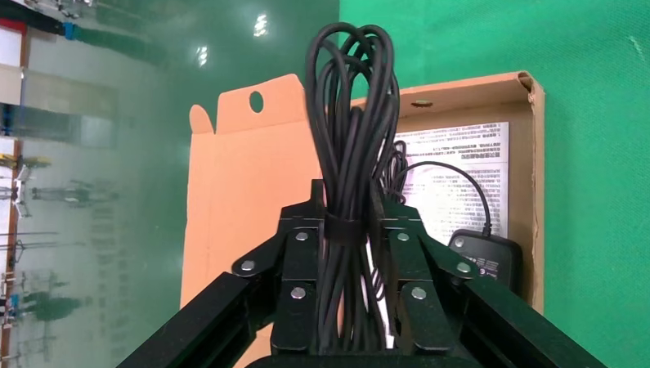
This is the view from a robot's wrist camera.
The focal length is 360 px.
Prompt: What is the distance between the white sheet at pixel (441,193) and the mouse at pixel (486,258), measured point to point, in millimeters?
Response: 65 mm

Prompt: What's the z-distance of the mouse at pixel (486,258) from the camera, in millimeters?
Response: 249 mm

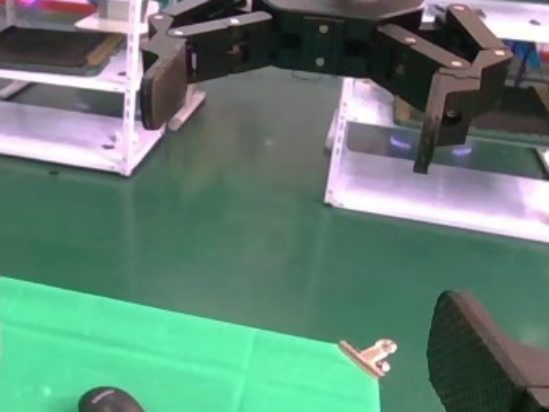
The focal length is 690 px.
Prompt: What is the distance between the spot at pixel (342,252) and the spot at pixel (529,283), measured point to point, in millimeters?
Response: 570 mm

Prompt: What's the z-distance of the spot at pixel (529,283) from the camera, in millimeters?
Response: 2212 mm

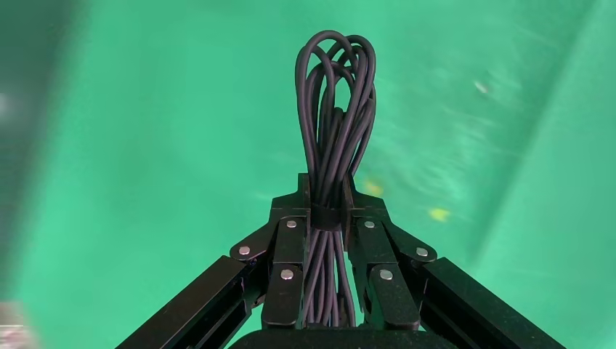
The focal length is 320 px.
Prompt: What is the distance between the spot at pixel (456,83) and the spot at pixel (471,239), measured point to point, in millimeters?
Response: 139 mm

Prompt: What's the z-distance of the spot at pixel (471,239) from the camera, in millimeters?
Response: 283 mm

